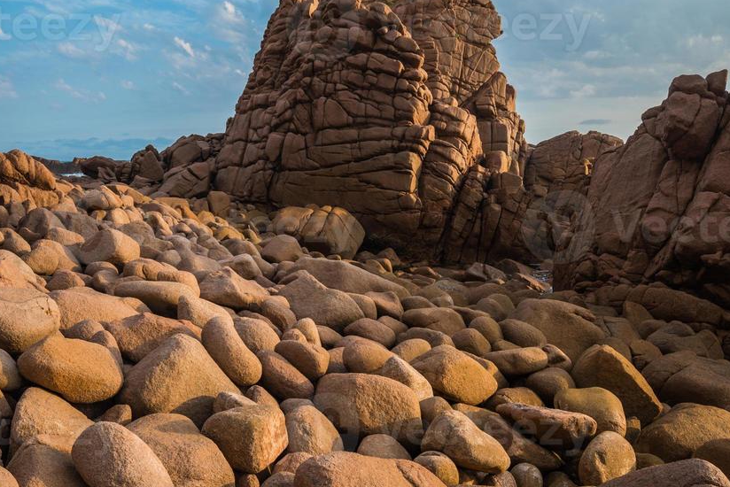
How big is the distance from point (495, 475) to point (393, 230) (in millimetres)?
19097

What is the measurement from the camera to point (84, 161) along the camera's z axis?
35.5m

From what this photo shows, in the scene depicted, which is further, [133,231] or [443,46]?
[443,46]

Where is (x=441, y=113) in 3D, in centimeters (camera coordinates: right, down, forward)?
(329, -552, 2663)

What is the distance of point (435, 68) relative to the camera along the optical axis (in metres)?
35.5

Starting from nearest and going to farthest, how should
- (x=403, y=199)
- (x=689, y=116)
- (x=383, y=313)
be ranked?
(x=383, y=313), (x=689, y=116), (x=403, y=199)

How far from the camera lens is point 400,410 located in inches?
231

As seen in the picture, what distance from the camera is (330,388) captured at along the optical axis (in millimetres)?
5972

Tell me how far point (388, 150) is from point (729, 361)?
15.1 m

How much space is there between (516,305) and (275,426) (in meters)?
9.48

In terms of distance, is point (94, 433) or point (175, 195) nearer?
point (94, 433)

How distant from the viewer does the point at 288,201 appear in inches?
998

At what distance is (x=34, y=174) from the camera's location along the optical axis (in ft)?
49.9

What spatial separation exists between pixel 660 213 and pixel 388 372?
37.0 ft

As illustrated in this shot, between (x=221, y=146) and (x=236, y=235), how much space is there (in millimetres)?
14520

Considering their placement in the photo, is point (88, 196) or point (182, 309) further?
point (88, 196)

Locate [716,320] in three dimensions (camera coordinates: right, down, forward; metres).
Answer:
(7.79, 1.70, 13.57)

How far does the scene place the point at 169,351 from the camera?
5419 millimetres

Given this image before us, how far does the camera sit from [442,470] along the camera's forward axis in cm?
499

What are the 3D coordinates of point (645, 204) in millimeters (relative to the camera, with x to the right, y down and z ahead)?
(7160, -1002, 15727)

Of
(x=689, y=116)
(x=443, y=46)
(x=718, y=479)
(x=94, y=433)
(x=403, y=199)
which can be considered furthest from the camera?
(x=443, y=46)

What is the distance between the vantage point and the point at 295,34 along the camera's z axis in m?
31.5

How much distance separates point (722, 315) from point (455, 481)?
36.6 feet
